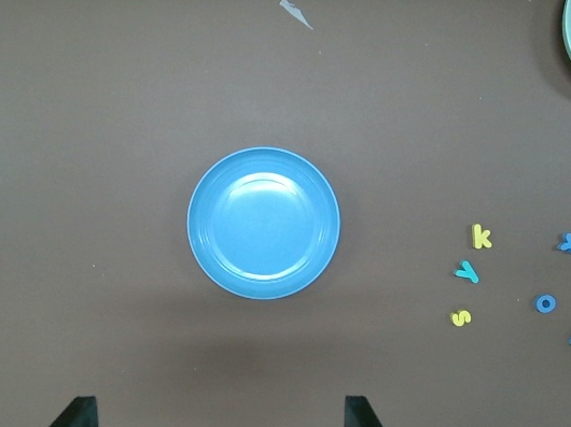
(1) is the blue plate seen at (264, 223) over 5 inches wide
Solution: Yes.
